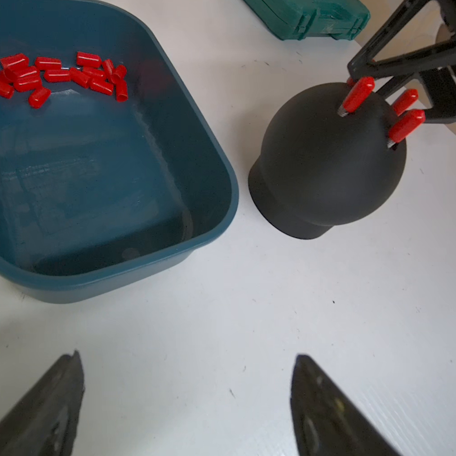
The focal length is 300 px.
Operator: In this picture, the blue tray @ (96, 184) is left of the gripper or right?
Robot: left
